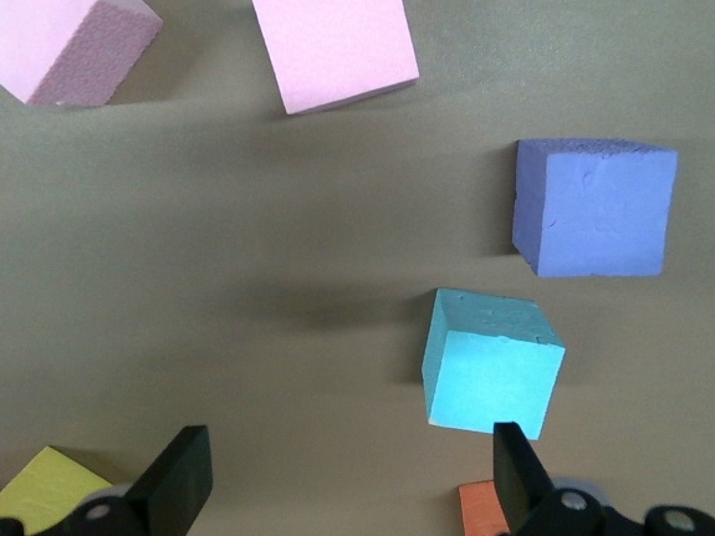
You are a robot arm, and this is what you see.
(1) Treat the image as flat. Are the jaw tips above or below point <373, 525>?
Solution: above
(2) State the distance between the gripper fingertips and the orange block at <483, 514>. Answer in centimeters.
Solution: ~20.5 cm
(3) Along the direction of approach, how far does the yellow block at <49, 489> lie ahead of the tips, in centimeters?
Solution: ~14.7 cm
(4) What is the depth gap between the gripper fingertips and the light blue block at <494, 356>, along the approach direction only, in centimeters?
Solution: ~8.2 cm
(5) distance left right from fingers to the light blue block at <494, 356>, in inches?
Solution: 2.7 in right
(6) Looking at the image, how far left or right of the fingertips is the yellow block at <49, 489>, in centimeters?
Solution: 21.3 cm left
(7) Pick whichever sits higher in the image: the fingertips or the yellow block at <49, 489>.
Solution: the fingertips
